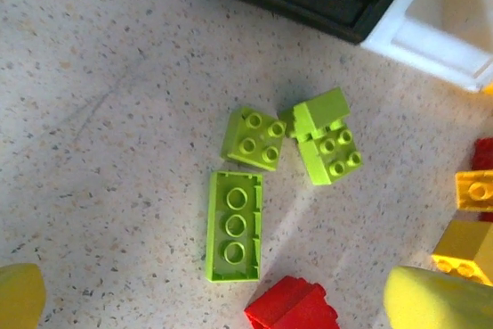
To reach the red lego @ (297, 321) in this image, which way should the long green lego @ (234, 226) go vertically?
Answer: down
As pictured, is the long green lego @ (234, 226) to the left or the right of the gripper fingers?
Answer: right
Say the gripper slides left. Does it end up farther from the red lego @ (297, 321)? (yes/no)
Answer: Yes.
